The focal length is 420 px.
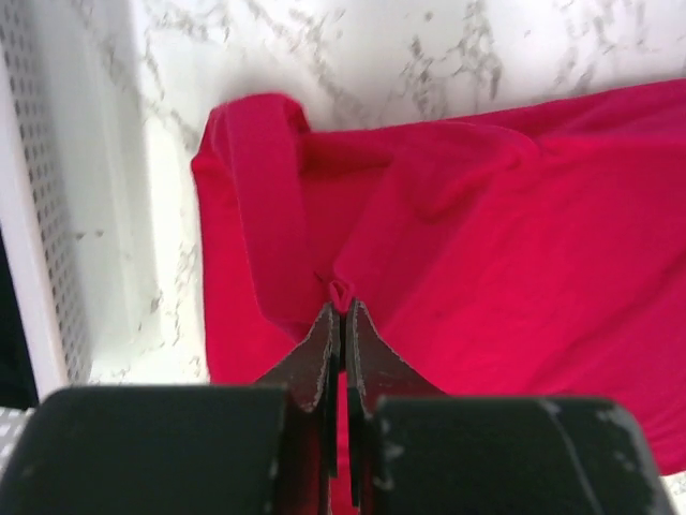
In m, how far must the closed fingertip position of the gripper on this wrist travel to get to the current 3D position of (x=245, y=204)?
0.11

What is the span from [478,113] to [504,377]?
0.21 m

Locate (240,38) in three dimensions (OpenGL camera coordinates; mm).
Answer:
(-66, 134, -252)

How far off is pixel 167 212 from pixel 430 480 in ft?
0.94

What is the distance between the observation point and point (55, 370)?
198 mm

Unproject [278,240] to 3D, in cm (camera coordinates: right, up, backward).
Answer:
(-3.9, 1.0, -23.3)

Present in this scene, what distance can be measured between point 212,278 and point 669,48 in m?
0.35

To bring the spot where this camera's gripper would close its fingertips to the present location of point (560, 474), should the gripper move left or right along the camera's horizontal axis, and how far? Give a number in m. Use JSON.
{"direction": "right", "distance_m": 0.017}

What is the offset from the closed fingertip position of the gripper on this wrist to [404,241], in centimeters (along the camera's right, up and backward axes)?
(4.0, 3.1, -14.3)

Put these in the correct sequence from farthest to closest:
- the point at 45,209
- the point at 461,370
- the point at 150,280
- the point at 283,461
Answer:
the point at 461,370, the point at 150,280, the point at 45,209, the point at 283,461

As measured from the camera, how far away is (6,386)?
267mm

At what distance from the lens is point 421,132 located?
0.880ft

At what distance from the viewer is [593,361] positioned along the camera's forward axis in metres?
0.34

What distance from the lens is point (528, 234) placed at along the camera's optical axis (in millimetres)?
308

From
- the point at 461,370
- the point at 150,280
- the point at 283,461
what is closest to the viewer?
the point at 283,461

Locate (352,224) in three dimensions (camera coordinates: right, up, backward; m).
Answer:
(0.002, 0.023, -0.284)

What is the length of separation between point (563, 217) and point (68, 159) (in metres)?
0.34

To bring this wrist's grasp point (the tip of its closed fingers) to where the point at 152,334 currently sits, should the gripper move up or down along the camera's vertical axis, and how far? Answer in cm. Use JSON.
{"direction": "down", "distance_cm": 3.7}

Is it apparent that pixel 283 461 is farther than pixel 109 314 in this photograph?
No

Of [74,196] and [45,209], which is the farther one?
[74,196]

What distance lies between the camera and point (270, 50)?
10.08 inches

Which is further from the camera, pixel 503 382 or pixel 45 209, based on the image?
pixel 503 382

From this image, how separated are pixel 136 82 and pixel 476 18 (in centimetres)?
21.4

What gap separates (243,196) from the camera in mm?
233

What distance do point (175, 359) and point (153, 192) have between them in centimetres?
12.7

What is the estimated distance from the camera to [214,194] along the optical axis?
272 mm

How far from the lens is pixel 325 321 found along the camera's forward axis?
0.12 meters
